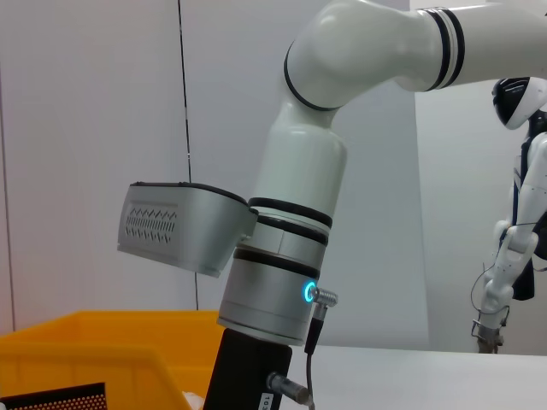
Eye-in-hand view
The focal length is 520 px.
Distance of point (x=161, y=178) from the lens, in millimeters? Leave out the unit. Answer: 876
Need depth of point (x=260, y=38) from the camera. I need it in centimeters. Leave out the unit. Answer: 90.8
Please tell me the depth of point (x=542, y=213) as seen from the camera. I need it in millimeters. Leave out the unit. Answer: 1745
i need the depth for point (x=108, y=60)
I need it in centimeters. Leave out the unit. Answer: 76.8
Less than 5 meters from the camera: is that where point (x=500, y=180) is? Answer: Yes.
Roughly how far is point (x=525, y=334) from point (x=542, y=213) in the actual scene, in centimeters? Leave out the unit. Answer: 86.5
